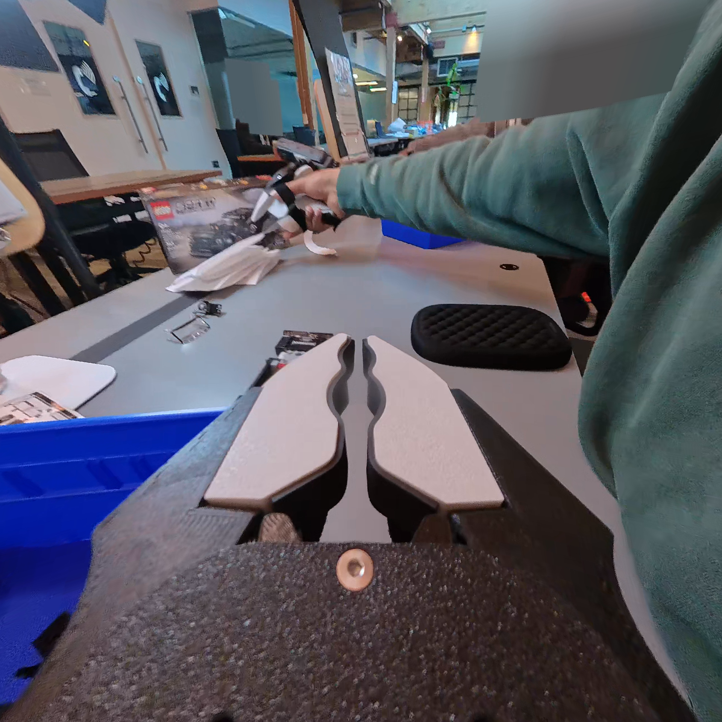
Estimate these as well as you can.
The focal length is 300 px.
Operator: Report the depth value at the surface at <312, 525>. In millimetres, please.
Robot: 211
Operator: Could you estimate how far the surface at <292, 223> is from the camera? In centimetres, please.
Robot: 59.5
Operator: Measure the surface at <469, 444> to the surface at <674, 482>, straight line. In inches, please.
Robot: 7.7
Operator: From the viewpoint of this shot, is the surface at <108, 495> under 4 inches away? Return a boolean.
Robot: false
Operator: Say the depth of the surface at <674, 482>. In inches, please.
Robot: 7.1
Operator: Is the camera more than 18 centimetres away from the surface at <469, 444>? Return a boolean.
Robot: false
